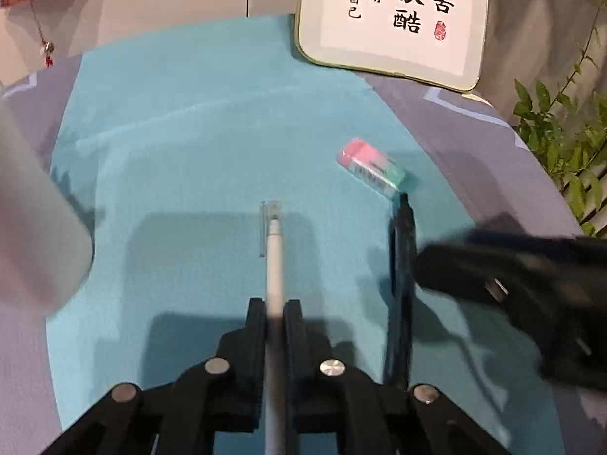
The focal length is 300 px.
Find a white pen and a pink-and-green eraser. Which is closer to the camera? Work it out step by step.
White pen: at (274, 256), depth ≈ 13.3 cm
Pink-and-green eraser: at (370, 167), depth ≈ 16.4 cm
Depths: 13.3 < 16.4
Closer: white pen
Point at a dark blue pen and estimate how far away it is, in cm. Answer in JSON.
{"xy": [399, 275], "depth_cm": 13.5}
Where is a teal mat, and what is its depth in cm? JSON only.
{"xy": [178, 158], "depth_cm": 17.0}
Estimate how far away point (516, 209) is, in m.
0.173
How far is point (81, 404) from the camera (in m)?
0.098
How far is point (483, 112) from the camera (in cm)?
23.3
